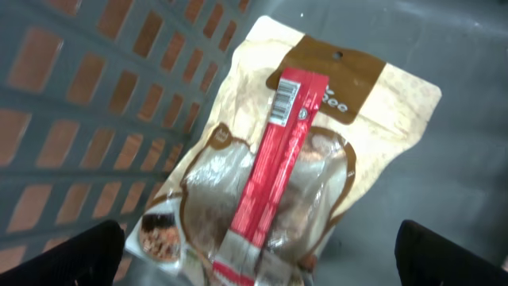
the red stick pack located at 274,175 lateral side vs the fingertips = right
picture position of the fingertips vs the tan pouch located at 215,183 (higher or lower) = lower
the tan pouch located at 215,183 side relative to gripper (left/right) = left
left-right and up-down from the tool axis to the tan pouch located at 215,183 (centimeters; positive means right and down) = [-3.1, 4.7]
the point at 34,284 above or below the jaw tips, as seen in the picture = below
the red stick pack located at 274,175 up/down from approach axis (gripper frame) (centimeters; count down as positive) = 2.7
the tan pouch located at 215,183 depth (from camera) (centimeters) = 20.8
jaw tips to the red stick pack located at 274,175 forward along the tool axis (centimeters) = 8.2
